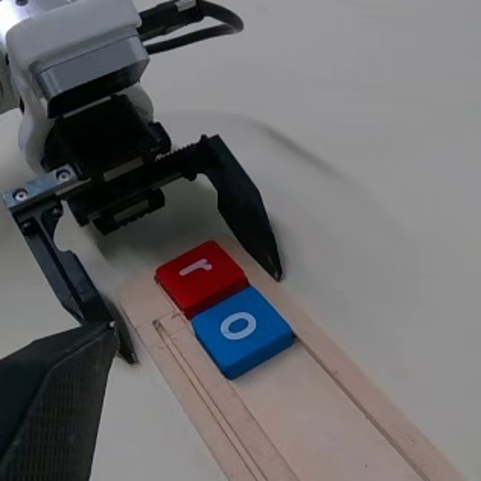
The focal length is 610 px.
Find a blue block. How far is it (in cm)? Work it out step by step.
Pixel: (242, 331)
Edges: (207, 352), (276, 310)
Size in the image = √((276 - 207)² + (352 - 310)²) = 81 px
Physical size ≈ 3.2 cm
Depth = focal length · physical size / size in the image = 610 · 3.2 / 81 = 24.1 cm
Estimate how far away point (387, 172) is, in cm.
30.8
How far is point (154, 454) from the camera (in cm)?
21.6
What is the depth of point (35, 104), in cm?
24.1
